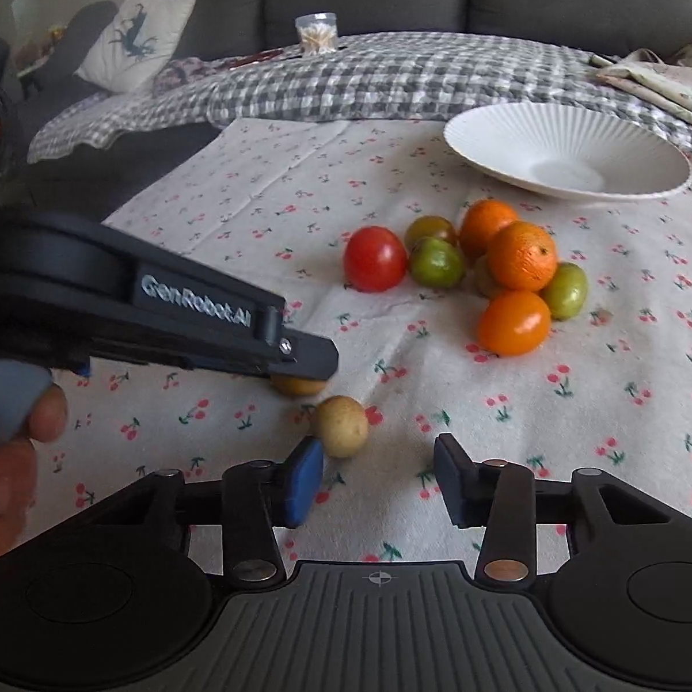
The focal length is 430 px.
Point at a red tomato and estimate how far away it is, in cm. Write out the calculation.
Pixel: (375, 259)
Opposite edges: (375, 225), (375, 293)
Size in the image = 293 - 225 = 68 px
Physical size ≈ 3.9 cm
Depth = focal length × physical size / size in the image = 430 × 3.9 / 68 = 24.7 cm
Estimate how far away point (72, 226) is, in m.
0.066
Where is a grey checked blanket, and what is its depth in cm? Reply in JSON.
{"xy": [381, 79], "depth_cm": 47.0}
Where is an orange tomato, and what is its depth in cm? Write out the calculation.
Pixel: (513, 322)
Opposite edges: (513, 356), (515, 290)
Size in the image = √((515 - 513)² + (356 - 290)²) = 66 px
Physical size ≈ 3.2 cm
Depth = focal length × physical size / size in the image = 430 × 3.2 / 66 = 20.8 cm
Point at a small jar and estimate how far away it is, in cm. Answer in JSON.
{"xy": [316, 33], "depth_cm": 60.8}
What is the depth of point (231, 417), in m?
0.200
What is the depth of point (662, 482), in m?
0.145
